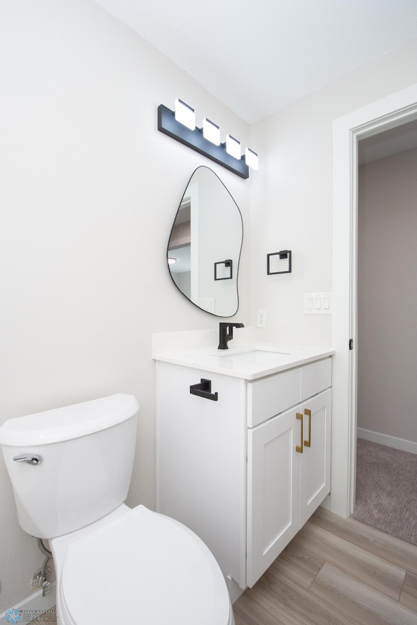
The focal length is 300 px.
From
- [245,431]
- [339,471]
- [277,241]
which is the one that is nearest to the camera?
[245,431]

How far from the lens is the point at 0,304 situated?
3.25 feet

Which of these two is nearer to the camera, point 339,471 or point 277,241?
point 339,471

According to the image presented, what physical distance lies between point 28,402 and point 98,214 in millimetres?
769

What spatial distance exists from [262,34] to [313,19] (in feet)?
0.74

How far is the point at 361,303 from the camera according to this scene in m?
2.59

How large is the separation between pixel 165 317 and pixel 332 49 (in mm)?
1553

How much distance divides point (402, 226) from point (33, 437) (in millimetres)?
2727

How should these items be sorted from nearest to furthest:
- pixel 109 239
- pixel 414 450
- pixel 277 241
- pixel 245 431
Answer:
pixel 245 431, pixel 109 239, pixel 277 241, pixel 414 450

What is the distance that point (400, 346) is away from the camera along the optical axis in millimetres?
2377

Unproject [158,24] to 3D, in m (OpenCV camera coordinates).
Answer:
(-0.23, -1.29, 1.34)

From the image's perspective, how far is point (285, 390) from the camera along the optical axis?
122 centimetres

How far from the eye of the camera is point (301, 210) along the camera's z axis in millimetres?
1776

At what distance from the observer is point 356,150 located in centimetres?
161

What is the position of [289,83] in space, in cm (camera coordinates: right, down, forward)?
(46, -129, 168)

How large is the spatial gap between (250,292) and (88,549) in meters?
1.56

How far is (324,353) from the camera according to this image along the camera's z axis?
5.03 feet

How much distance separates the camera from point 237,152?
1.82 metres

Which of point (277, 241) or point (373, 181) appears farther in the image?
point (373, 181)

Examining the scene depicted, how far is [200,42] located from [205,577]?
2.06 metres

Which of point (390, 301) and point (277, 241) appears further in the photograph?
point (390, 301)

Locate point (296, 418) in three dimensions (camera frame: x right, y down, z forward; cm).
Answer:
(38, 46, 129)

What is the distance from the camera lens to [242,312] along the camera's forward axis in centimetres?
196
